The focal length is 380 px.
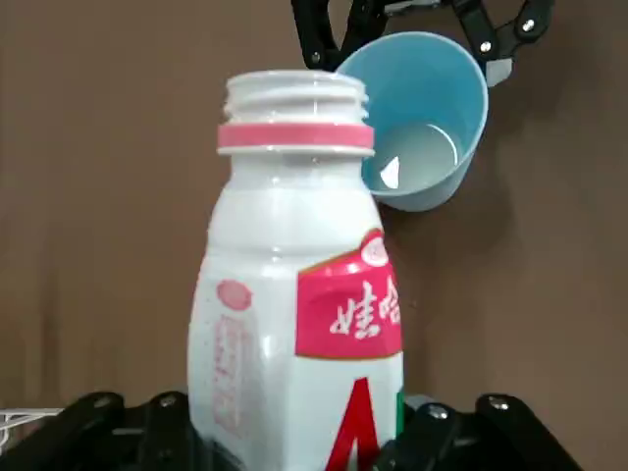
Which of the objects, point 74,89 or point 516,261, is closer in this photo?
point 516,261

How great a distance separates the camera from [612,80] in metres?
0.21

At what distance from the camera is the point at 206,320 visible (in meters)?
0.09

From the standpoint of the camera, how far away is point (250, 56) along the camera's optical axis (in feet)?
1.00

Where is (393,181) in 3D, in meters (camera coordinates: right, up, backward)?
(0.049, 0.038, -0.240)

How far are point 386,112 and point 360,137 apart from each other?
141 millimetres

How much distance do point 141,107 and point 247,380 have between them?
0.33 m

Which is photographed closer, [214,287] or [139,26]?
[214,287]

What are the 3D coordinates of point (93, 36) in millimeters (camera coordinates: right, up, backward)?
(-224, 206, -381)

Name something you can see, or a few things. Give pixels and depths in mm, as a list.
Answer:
- bottle (295, 305): 84 mm

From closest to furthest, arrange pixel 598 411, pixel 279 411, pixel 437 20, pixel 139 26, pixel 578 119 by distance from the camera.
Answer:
pixel 279 411 → pixel 598 411 → pixel 578 119 → pixel 437 20 → pixel 139 26

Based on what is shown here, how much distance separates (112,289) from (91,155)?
132 millimetres

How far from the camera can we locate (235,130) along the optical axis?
0.296 feet

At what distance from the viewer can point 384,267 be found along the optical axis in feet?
0.30

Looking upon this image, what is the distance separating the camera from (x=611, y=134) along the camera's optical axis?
0.21m

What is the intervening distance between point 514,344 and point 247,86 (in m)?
0.20

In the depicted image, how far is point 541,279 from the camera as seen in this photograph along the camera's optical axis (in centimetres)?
21.2

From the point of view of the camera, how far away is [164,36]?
34.5 cm
